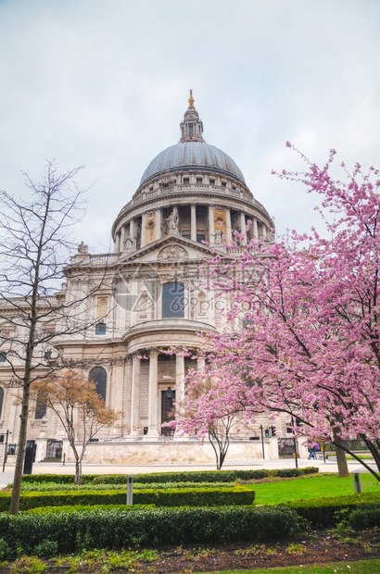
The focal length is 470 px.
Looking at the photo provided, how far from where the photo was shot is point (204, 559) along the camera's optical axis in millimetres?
9062

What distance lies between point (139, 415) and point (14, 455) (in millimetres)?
11174

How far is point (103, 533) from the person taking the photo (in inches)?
387

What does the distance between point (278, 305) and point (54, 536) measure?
6.88 metres

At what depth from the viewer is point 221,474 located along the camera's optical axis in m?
21.0

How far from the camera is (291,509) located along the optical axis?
35.5ft

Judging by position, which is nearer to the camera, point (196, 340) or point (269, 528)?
point (269, 528)

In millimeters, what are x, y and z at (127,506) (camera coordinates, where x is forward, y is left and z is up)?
(10953, 1472, -5179)

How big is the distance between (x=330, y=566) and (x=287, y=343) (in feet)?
13.7

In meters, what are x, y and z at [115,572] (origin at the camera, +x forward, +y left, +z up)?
(8.35, 1.34, -5.13)

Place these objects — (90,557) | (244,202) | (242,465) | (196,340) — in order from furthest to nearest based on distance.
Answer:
(244,202), (196,340), (242,465), (90,557)

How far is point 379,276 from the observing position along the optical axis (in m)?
9.27

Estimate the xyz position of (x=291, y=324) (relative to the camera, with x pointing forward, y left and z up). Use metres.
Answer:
(9.80, -2.14, -0.79)

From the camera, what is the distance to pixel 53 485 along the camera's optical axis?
17969 mm

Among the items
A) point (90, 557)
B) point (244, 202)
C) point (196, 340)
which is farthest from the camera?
point (244, 202)

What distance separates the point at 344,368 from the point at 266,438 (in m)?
31.6

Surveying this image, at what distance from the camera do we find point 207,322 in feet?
156

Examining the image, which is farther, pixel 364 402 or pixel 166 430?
pixel 166 430

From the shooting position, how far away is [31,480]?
2031 centimetres

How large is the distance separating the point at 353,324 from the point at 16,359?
197 feet

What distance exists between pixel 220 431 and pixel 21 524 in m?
32.0

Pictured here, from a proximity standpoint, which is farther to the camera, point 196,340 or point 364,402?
point 196,340

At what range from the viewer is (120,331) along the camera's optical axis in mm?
47062
